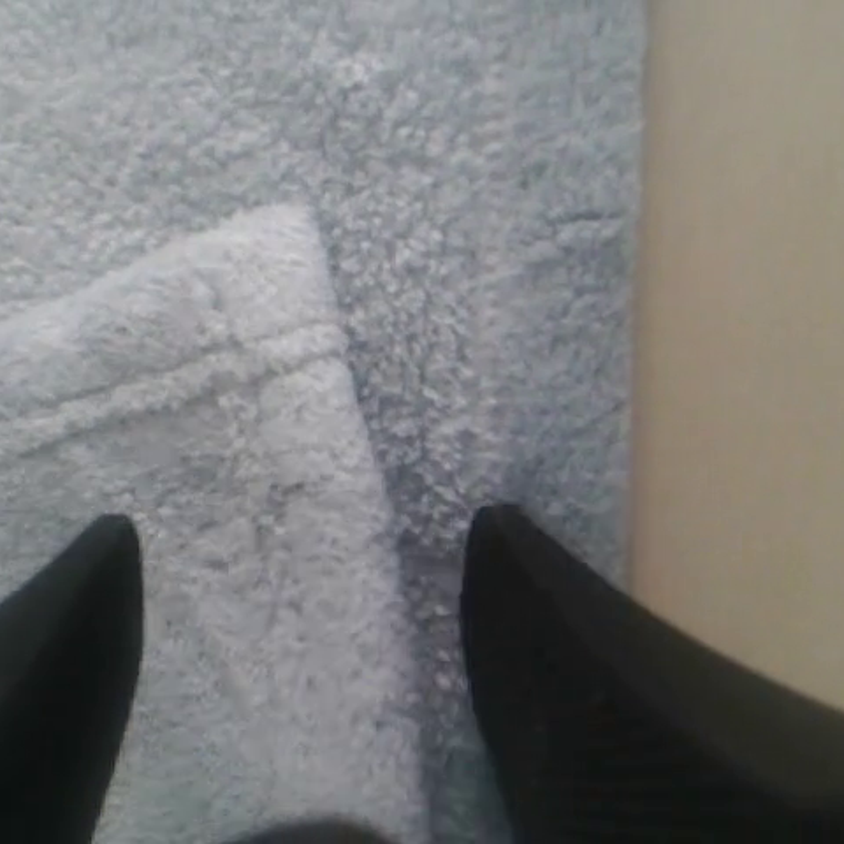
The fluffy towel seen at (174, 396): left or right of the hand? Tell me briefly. Left, no doubt.
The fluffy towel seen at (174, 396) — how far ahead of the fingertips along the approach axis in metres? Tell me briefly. Around 0.018 meters forward.
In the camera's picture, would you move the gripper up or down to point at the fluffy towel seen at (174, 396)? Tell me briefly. Direction: up.
